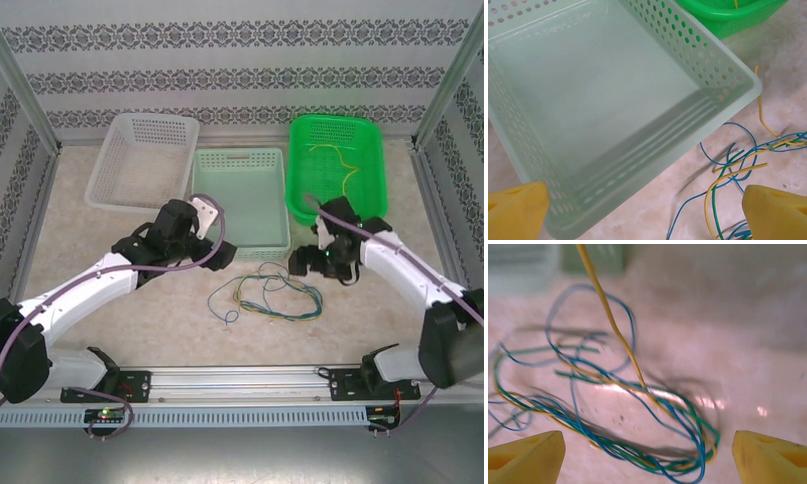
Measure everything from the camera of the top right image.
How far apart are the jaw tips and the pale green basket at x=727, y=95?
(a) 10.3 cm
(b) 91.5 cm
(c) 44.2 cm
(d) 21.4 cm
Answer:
(d)
